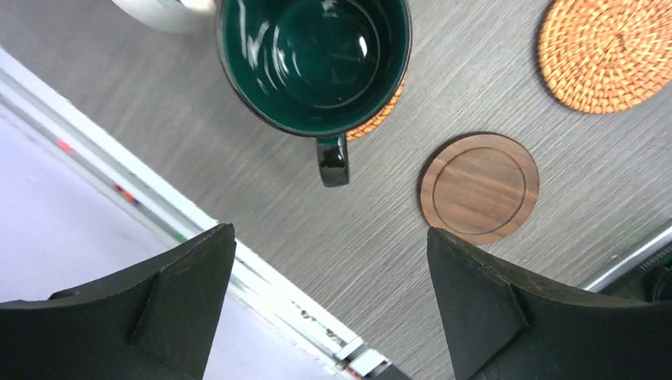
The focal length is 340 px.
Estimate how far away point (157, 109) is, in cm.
26.1
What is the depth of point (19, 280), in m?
0.217
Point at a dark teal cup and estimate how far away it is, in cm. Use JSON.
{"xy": [315, 53], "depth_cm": 23.4}
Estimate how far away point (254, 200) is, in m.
0.279
